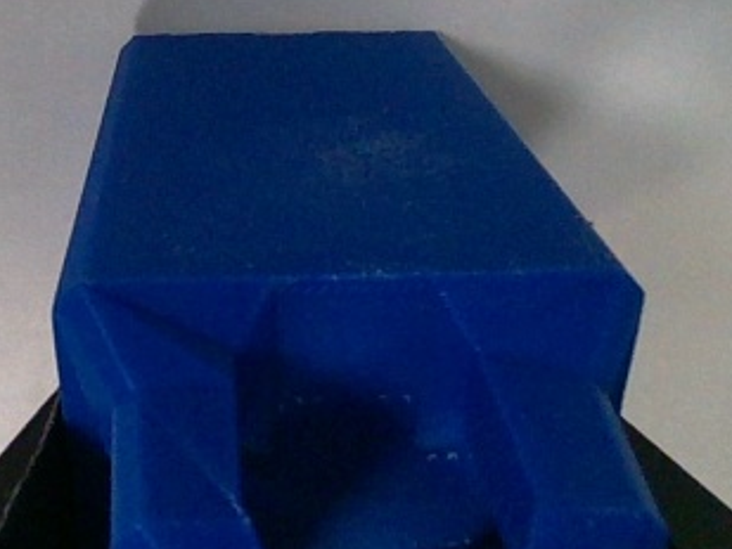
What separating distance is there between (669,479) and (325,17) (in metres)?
0.07

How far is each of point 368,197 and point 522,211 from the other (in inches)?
0.51

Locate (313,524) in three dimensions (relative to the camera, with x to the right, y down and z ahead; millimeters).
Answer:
(-4, 20, 79)

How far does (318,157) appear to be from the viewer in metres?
0.09

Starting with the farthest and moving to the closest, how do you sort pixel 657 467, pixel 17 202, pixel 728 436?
pixel 728 436 > pixel 17 202 > pixel 657 467

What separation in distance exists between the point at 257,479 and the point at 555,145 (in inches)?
3.19

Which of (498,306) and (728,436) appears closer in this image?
(498,306)

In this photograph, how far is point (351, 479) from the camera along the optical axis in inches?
3.04

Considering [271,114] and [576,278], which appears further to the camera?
[271,114]

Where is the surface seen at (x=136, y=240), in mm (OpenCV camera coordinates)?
(-18, -3, 73)

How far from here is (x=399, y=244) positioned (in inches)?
2.95

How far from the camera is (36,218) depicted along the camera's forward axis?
0.14m

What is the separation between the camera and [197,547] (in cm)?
6.0

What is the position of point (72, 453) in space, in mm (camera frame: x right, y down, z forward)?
(-25, 15, 79)

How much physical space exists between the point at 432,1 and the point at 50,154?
2.26 inches

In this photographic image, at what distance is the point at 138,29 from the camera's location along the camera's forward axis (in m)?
0.12

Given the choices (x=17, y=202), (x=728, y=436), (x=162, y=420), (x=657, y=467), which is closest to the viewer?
(x=162, y=420)

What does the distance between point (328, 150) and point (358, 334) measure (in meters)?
0.03

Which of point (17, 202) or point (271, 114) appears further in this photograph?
point (17, 202)

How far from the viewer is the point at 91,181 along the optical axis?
84mm

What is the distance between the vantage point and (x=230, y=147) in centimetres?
9.1

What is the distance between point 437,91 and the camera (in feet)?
0.34

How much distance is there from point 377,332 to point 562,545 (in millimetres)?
19
